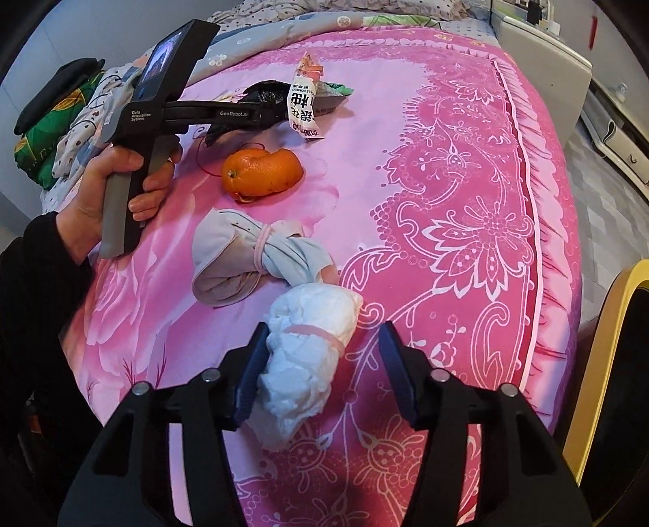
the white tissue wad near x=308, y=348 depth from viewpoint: 0.10m
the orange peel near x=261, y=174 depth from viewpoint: 0.17m
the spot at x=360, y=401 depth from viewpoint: 0.11m
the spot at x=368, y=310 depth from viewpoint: 0.13m
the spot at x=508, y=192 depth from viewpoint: 0.15m
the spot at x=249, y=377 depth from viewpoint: 0.08m
